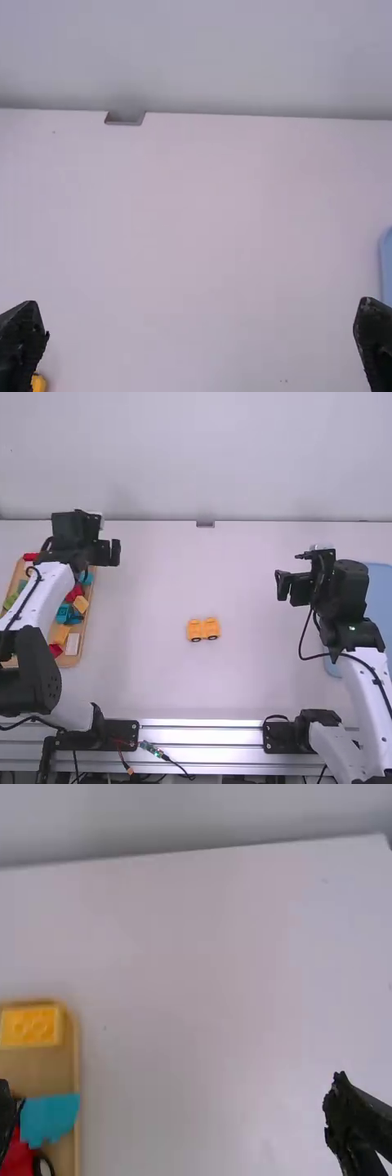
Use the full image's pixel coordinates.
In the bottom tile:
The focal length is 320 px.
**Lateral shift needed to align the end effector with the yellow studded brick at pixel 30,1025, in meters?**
0.114 left

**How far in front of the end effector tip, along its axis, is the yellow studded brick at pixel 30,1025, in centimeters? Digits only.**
15.4

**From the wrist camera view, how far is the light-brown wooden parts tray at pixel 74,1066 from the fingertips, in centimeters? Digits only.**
19.8

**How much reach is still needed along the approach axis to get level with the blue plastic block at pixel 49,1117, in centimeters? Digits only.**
9.6

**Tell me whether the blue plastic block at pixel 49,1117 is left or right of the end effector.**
left

